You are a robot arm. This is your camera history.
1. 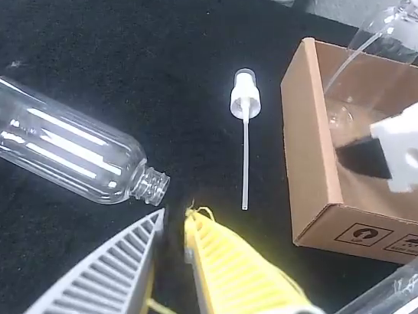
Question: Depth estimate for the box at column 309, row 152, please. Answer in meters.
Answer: 0.223

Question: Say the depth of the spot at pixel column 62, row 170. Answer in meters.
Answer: 0.192

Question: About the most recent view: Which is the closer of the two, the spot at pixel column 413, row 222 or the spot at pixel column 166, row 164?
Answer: spot at pixel column 413, row 222

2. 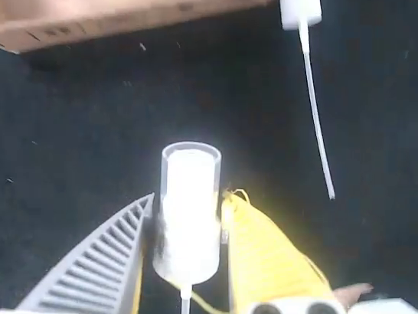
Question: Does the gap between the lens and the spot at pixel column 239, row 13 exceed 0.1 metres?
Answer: yes

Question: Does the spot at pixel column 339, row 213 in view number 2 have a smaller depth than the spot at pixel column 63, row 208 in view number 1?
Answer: no

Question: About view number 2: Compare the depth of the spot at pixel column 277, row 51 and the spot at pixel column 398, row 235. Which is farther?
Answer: spot at pixel column 398, row 235

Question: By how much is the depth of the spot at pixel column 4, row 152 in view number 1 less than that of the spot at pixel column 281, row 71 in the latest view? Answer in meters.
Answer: 0.038

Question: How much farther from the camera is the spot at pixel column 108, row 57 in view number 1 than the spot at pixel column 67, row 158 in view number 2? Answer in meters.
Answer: 0.066

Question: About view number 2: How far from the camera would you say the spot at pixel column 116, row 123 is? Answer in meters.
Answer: 0.217

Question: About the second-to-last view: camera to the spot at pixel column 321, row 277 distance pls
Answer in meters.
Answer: 0.208

